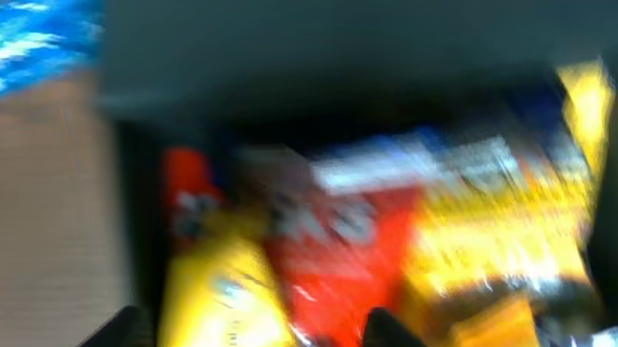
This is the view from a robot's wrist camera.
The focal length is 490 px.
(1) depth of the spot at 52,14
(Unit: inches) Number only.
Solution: 7
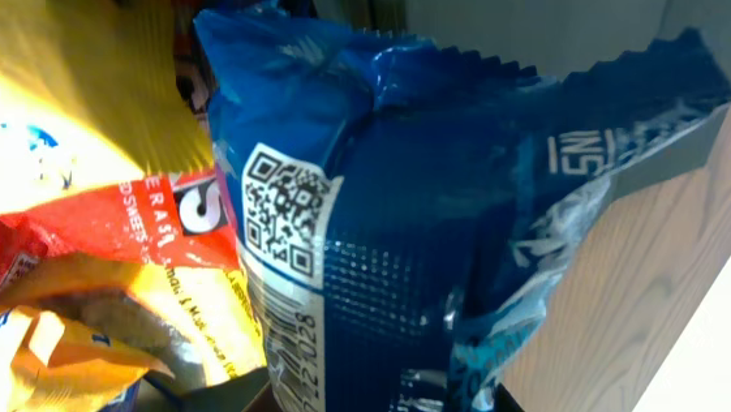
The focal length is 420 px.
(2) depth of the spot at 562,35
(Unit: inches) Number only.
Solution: 7
